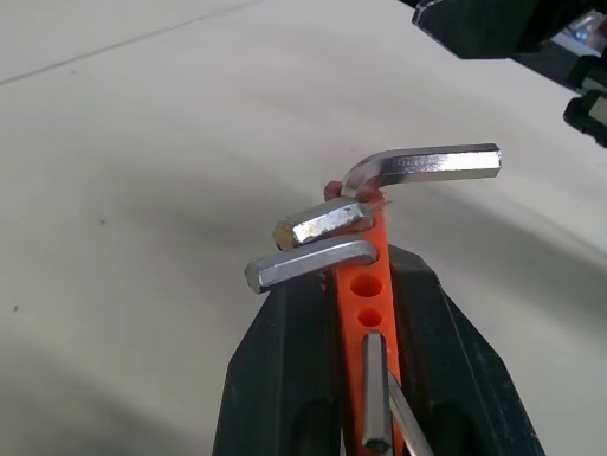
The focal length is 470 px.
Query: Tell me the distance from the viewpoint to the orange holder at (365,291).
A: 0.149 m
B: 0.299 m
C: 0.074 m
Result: C
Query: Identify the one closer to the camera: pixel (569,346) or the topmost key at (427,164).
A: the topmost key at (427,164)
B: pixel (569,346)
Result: A
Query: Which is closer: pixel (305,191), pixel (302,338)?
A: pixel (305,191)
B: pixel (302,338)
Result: B
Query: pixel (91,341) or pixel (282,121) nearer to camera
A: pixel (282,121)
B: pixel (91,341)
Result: B
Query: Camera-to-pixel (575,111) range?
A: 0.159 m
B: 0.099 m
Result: A
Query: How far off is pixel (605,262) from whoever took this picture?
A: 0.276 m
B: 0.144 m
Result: A
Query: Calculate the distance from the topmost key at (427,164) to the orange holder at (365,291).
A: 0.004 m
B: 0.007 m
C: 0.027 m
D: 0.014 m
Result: C
